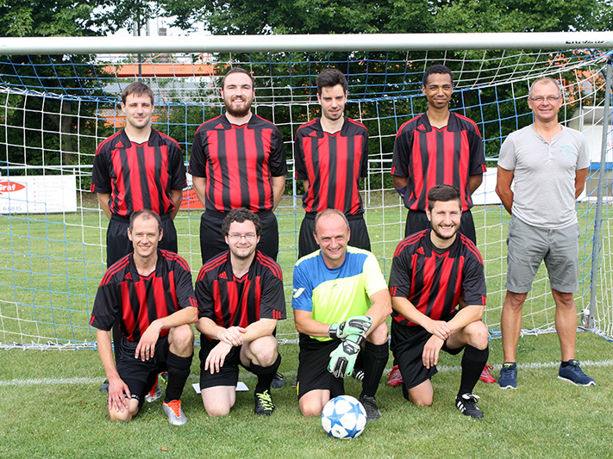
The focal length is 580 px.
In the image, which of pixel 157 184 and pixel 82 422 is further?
pixel 157 184

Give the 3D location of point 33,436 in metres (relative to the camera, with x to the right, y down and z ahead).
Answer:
(-1.39, 1.05, 2.97)

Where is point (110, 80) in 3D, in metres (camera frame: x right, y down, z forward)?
(-2.10, -1.60, 6.25)

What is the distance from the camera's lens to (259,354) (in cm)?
321

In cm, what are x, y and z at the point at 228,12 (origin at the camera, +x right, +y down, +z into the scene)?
(-285, -798, 2144)

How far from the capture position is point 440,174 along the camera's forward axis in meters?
3.71

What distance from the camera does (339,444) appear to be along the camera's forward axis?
283cm

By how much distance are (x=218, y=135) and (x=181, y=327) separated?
1.23 m

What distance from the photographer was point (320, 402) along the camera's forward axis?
3.22m

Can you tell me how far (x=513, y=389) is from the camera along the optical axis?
11.8ft

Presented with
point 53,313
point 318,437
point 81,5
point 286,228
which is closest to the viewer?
point 318,437

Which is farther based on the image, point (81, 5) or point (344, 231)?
point (81, 5)

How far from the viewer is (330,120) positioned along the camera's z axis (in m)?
3.71

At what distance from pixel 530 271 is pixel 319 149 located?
1.56 meters

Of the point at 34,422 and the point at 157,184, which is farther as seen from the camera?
the point at 157,184

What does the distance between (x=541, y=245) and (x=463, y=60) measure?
5.50 feet

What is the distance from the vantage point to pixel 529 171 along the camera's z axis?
3.63 metres

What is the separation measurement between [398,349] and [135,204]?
186cm

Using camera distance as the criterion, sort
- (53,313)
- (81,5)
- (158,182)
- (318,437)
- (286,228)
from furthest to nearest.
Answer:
1. (81,5)
2. (286,228)
3. (53,313)
4. (158,182)
5. (318,437)

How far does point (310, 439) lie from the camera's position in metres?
2.89

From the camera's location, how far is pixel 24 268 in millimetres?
8167

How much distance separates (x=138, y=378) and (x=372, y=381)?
1317 mm

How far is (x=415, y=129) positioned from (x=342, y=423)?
1910 mm
